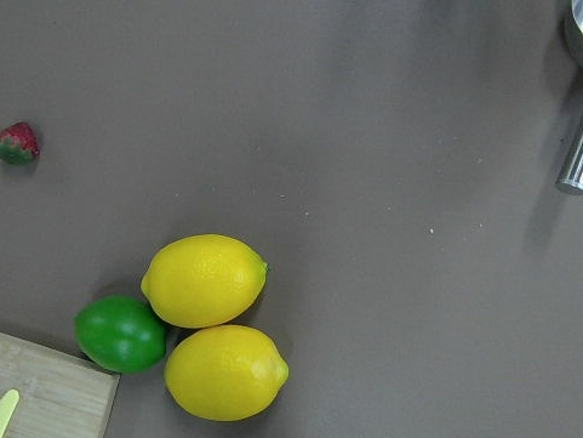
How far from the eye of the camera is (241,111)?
452 millimetres

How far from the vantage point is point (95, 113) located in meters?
0.461

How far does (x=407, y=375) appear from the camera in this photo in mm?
432

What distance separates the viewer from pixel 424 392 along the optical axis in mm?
431

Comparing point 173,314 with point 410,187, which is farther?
point 410,187

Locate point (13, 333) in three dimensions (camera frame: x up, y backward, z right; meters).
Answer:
(-0.093, -0.456, -0.227)

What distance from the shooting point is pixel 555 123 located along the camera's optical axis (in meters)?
0.434

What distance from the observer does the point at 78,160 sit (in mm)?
460

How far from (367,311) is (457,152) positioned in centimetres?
14.2

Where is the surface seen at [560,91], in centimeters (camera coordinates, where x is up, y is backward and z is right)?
(9.8, -43.4, 20.8)

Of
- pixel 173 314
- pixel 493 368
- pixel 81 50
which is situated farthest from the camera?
pixel 81 50

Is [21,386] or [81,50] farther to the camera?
[81,50]

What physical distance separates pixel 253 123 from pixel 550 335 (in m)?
0.279

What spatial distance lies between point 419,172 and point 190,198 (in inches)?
7.21

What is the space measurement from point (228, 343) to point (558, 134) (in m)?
0.294

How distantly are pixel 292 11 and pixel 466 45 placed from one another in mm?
141

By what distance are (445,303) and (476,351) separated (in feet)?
0.137

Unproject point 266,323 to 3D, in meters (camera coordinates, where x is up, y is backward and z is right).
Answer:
(-0.082, -0.442, -0.020)

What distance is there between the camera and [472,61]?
441mm

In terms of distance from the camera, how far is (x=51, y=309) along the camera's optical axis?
45.4cm

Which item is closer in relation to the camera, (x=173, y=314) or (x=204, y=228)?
(x=173, y=314)

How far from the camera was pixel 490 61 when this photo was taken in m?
0.440

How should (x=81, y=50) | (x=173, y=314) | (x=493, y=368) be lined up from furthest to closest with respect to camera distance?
(x=81, y=50)
(x=493, y=368)
(x=173, y=314)
